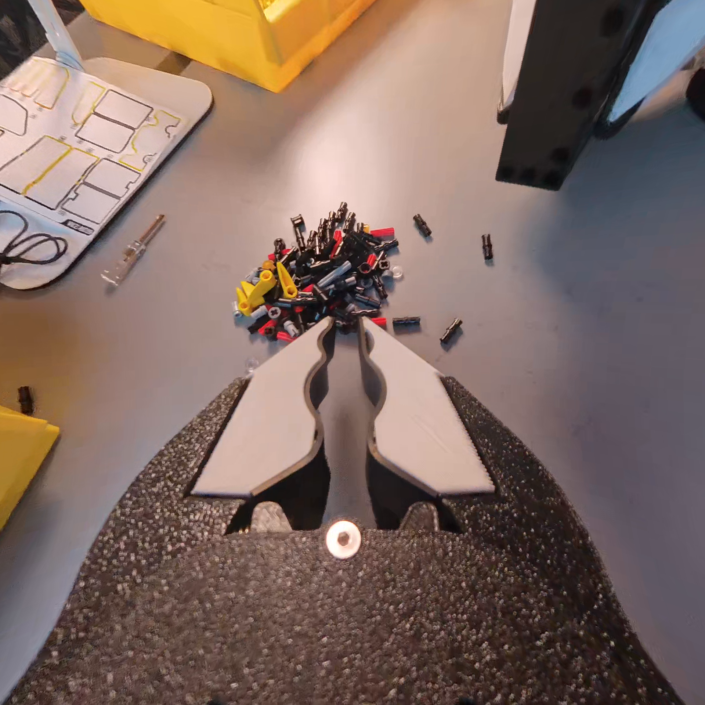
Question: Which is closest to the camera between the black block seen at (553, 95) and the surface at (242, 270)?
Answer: The black block seen at (553, 95) is in front.

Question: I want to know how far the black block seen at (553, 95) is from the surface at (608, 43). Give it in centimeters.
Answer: That's roughly 1.5 centimeters.

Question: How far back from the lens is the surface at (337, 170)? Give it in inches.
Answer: Roughly 8.7 inches.

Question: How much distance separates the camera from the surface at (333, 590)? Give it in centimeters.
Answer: Estimated at 4.6 centimeters.

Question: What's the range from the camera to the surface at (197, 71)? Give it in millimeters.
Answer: 275 millimeters, roughly.

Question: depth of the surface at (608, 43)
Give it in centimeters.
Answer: Depth: 8.3 centimeters.

